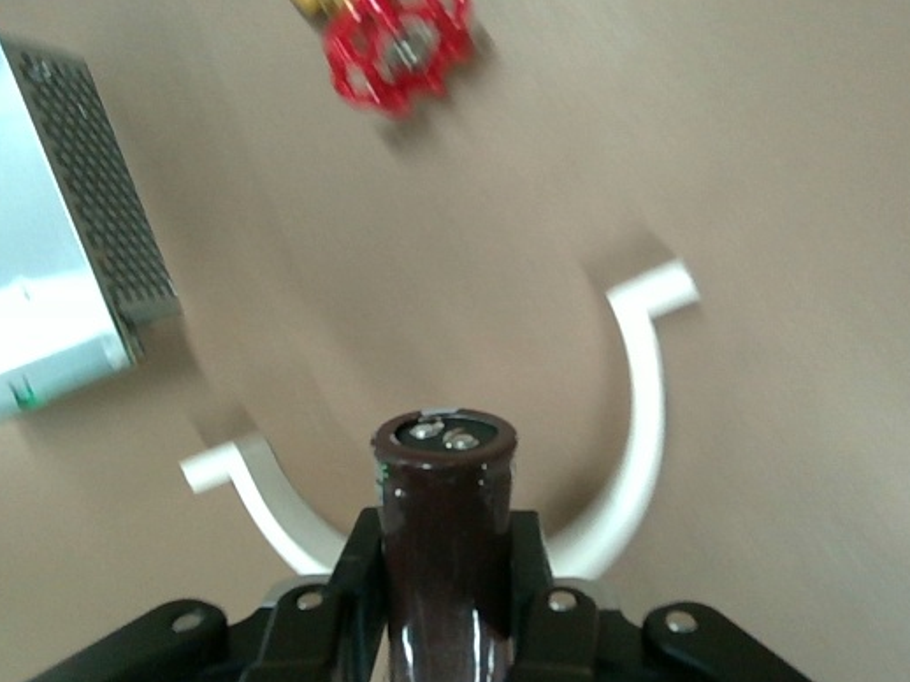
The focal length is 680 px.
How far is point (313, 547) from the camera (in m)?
0.256
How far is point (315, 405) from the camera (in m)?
0.266
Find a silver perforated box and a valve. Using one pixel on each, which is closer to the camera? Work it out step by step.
Silver perforated box: pixel (30, 220), depth ≈ 23.9 cm
Valve: pixel (385, 27), depth ≈ 20.0 cm
Comparison: 20.0 < 23.9
Answer: valve
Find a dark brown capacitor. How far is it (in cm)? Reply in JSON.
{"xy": [445, 563], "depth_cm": 13.2}
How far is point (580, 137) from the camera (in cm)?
23.3
